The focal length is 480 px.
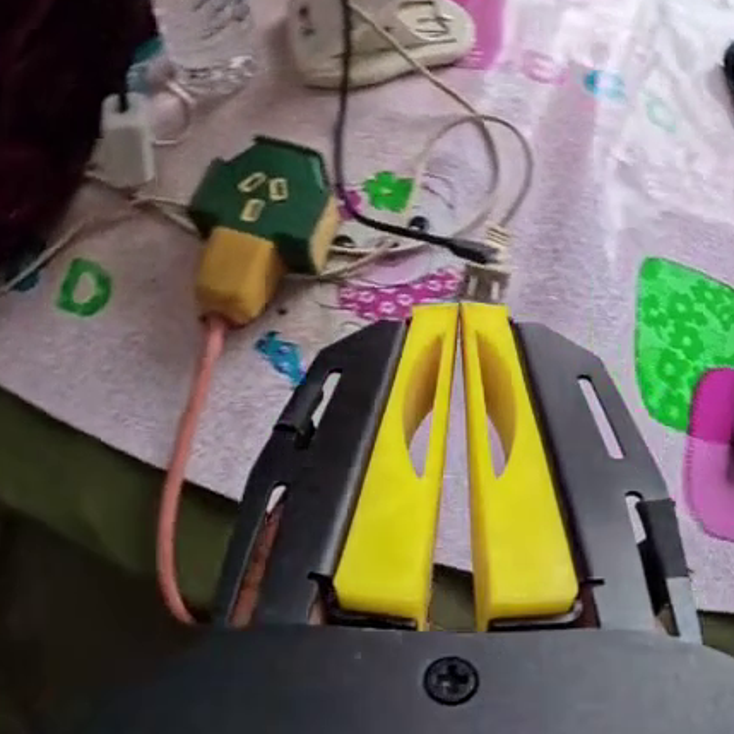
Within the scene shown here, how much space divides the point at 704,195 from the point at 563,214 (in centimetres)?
13.1

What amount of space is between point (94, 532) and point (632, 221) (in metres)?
0.400

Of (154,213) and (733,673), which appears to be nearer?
(733,673)

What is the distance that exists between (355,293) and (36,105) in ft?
0.901

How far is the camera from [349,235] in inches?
11.47

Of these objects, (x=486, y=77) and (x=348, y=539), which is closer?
(x=348, y=539)

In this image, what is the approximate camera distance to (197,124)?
1.028ft

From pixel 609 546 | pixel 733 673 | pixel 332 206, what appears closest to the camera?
pixel 733 673

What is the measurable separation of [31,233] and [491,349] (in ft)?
1.057

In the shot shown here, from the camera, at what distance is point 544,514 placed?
71 millimetres

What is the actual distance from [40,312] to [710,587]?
466mm

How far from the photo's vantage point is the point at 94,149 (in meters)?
0.303

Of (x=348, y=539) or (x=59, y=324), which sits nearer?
(x=348, y=539)

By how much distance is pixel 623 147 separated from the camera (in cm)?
29.9

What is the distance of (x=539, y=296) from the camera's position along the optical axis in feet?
0.886

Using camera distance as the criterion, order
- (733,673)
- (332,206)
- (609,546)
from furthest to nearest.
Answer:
(332,206), (609,546), (733,673)

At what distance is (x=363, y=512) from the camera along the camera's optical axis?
76mm

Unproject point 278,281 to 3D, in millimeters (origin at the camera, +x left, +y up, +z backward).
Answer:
(54, 50, -285)

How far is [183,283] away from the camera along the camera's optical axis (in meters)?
0.287

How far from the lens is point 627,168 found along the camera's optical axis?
11.59 inches

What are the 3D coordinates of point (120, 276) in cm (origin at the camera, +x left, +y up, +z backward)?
(16.1, 5.5, -28.9)

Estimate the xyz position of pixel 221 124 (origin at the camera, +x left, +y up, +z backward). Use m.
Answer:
(0.110, 0.170, -0.312)

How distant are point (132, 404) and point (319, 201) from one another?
16.1 centimetres
